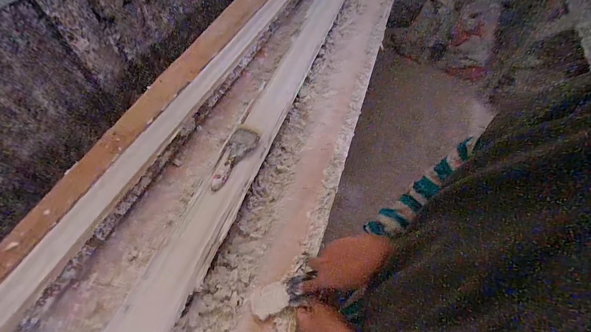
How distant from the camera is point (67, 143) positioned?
111.3 centimetres

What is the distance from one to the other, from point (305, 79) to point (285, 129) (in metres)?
0.21

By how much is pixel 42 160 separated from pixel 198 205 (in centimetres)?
88.8

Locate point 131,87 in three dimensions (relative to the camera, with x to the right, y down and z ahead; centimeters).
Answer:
(-71.8, -34.4, 124.9)

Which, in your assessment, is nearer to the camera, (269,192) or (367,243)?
(367,243)

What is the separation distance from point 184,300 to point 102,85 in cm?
105.9

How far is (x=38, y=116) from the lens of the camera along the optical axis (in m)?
1.02

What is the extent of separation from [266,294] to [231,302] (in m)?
0.06

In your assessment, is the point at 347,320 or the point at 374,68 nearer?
the point at 347,320

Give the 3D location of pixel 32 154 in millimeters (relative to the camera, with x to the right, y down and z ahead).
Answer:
(-924, -40, 1000)

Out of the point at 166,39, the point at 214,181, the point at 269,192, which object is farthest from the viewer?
the point at 166,39

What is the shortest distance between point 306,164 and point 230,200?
0.21m

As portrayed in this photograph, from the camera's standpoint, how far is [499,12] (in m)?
0.63

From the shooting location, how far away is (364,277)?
412 mm

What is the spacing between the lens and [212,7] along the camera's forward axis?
1.55m

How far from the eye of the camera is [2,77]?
0.91 m

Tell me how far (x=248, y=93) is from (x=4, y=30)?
767 mm

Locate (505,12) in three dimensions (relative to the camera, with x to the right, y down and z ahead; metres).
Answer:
(0.449, -0.328, 0.608)

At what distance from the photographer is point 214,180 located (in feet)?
1.87

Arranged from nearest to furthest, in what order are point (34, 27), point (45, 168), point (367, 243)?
point (367, 243) < point (34, 27) < point (45, 168)

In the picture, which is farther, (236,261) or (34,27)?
(34,27)

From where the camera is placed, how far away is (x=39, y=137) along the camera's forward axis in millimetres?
1037

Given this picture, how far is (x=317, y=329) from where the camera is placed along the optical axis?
459 millimetres
